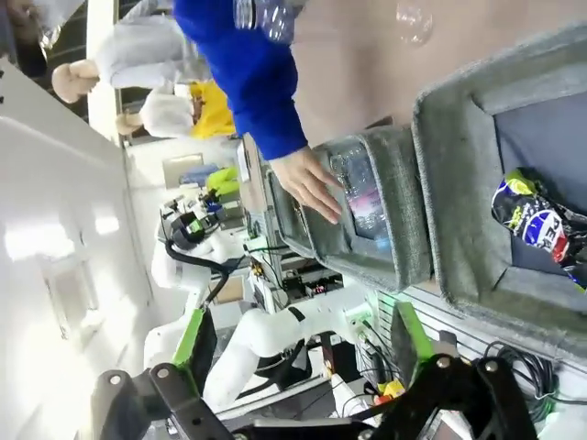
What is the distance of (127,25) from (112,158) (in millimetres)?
4050

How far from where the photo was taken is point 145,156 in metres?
5.132

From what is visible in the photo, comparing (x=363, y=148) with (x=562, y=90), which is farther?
(x=363, y=148)

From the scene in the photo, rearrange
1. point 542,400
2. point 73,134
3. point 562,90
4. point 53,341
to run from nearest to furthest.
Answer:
1. point 562,90
2. point 542,400
3. point 53,341
4. point 73,134

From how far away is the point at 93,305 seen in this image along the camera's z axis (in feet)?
9.262

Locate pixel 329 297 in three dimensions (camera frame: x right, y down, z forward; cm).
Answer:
(11.1, 21.7, 100.8)

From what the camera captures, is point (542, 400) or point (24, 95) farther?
point (24, 95)

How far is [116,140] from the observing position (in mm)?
4674

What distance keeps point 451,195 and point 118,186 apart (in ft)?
16.722

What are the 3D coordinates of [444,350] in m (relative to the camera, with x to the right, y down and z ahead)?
(0.053, 0.043, 0.103)

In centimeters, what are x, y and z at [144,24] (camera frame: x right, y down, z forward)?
(-57.3, -77.9, 102.6)

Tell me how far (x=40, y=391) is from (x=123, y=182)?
379.9cm

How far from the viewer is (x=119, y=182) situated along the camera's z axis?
15.194ft

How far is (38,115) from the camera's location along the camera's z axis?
236.1 centimetres

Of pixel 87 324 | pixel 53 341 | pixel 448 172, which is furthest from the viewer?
pixel 87 324

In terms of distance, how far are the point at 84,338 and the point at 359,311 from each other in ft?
8.734

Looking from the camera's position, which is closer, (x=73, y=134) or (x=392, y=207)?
(x=392, y=207)

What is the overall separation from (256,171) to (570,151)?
225.0 centimetres

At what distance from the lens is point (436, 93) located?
27.0 cm

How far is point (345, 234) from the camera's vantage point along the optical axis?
0.684 meters

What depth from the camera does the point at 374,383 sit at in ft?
3.458

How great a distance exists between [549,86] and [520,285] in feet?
0.653

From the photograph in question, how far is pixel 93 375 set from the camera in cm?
238.1
